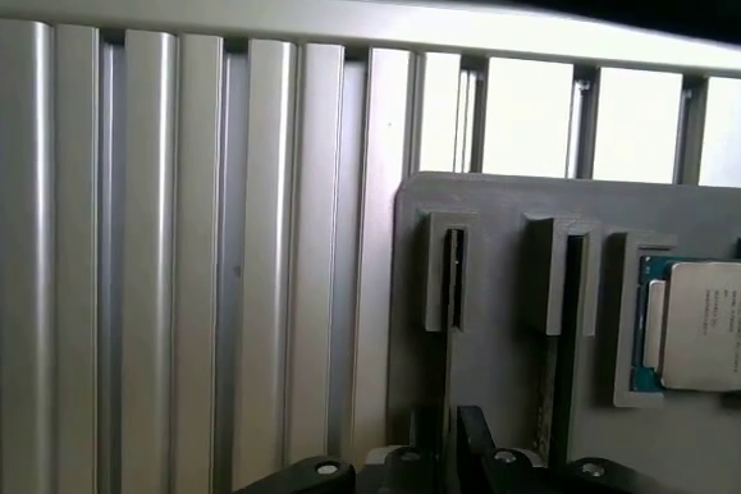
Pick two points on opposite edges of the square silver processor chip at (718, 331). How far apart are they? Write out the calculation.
Real size ≈ 4.3 cm
Endpoints: (713, 391), (725, 262)
Apparent size = √((725 − 713)² + (391 − 262)²) = 130 px
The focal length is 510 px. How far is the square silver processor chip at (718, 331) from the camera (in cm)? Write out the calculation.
Depth = focal length × real size / apparent size = 510 × 4.3 / 130 = 16.9 cm
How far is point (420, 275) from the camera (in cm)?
17.3
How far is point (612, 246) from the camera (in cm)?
17.0
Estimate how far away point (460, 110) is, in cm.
17.6
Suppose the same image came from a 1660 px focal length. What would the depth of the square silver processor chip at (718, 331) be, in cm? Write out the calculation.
Depth = focal length × real size / apparent size = 1660 × 4.3 / 130 = 54.9 cm
